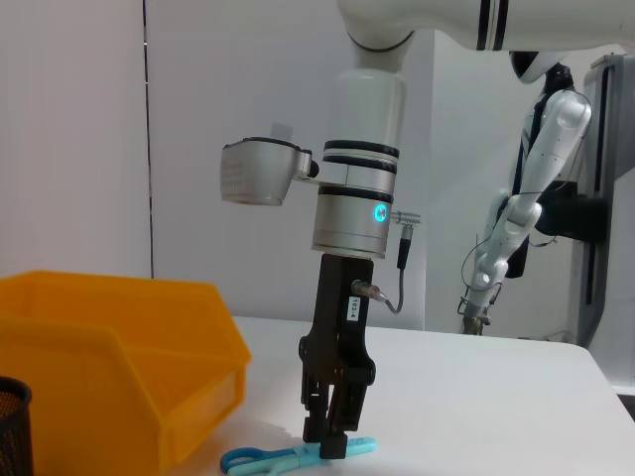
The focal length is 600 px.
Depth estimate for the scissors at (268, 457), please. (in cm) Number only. 45.1
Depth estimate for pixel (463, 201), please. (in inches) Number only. 99.3
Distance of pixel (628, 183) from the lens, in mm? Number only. 1827
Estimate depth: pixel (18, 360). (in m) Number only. 0.410
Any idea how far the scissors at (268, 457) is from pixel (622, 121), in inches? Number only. 69.4
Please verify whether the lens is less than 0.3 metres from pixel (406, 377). No.
